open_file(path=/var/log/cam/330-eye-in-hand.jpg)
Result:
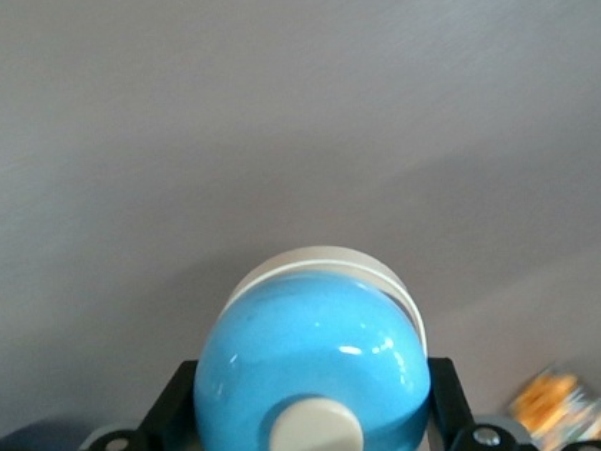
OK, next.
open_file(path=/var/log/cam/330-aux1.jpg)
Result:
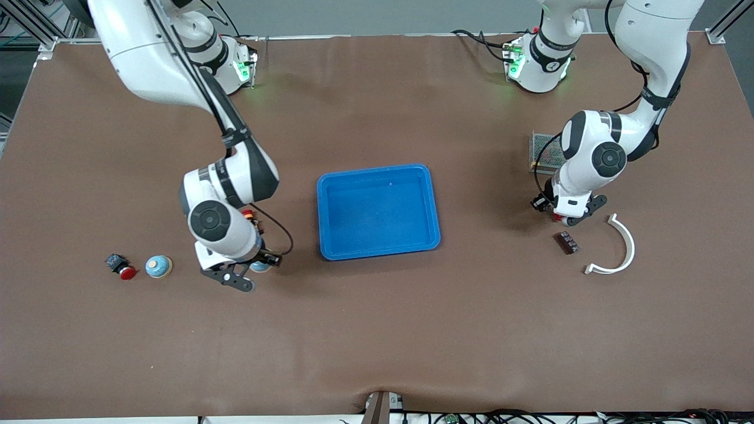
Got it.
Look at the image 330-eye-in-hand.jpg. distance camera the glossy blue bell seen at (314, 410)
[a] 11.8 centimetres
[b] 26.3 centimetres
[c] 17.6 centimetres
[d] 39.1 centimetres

[a]

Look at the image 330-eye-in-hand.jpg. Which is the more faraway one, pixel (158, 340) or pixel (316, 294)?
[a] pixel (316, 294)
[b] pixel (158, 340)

[b]

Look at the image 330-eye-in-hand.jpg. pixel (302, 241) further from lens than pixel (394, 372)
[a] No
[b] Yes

[b]

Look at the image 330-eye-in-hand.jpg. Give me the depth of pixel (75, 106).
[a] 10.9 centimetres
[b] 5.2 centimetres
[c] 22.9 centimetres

[c]

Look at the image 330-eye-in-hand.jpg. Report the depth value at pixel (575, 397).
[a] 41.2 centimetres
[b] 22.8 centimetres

[b]

